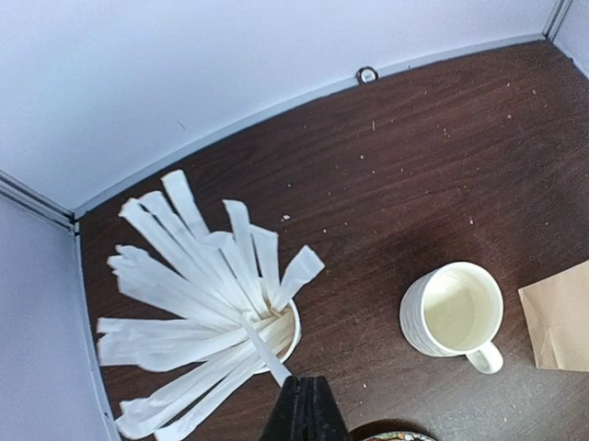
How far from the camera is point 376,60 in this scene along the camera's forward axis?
48.6 cm

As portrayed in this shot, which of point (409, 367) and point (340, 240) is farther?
point (340, 240)

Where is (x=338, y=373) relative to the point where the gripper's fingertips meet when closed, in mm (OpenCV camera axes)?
(41, 117, 244)

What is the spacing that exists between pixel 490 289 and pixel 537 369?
168mm

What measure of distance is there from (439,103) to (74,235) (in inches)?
27.56

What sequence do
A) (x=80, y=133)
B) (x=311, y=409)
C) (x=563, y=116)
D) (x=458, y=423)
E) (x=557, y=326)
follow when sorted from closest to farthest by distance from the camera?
(x=311, y=409) < (x=557, y=326) < (x=458, y=423) < (x=80, y=133) < (x=563, y=116)

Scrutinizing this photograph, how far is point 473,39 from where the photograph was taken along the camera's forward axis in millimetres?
493

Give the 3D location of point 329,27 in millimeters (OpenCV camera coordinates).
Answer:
(40, -304, 396)

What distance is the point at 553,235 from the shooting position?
0.35 meters

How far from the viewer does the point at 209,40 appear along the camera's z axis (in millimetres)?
350

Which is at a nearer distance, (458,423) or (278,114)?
(458,423)

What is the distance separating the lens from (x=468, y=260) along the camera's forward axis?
1.176 ft

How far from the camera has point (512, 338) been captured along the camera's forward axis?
12.41 inches

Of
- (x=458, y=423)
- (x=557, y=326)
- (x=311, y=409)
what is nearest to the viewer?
(x=311, y=409)

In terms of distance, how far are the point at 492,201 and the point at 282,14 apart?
392mm

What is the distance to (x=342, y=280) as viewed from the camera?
375 mm

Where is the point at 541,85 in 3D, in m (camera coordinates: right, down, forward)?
(0.469, -0.282, 0.438)

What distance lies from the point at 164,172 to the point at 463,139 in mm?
483

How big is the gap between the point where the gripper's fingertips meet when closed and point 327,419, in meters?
0.03

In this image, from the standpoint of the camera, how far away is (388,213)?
39.6 centimetres

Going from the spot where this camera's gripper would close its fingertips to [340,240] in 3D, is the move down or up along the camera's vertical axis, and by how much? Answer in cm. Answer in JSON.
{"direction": "up", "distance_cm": 3.9}

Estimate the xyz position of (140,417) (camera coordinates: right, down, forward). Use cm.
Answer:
(-9.9, 11.5, 14.7)

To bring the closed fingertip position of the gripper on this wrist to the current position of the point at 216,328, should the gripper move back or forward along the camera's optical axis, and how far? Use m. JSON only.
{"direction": "forward", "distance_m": 0.140}

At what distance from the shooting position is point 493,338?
320 mm

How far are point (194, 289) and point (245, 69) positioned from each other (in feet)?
1.13

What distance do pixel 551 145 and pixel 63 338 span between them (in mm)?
866
